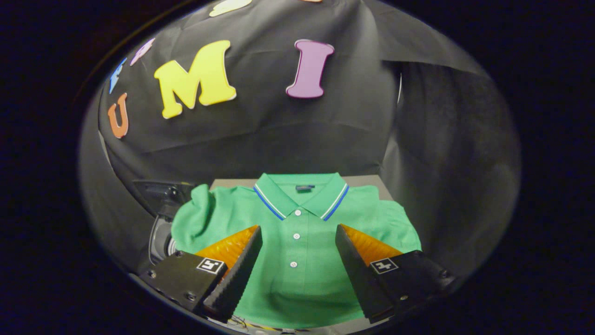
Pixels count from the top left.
Depth to the green polo shirt seen at <297, 251>, please.
Answer: It's roughly 0.145 metres from the lens.
How far away does the surface at <186, 181> sit from the point where this was shot?
Answer: The depth is 0.654 metres.
what's the real distance the green polo shirt seen at <297, 251> to the surface at <186, 181>
Answer: About 0.820 metres, straight-line.
Estimate depth: the surface at <278, 211>.
Answer: 0.197 metres or so.
